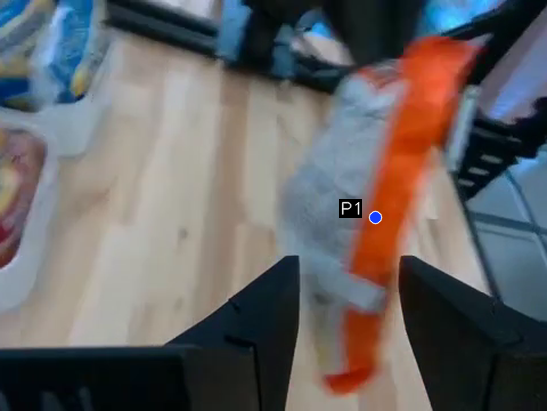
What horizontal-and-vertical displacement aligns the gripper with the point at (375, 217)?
0.007 m to the right and 0.017 m up, roughly.
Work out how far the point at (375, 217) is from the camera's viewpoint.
0.107 m.
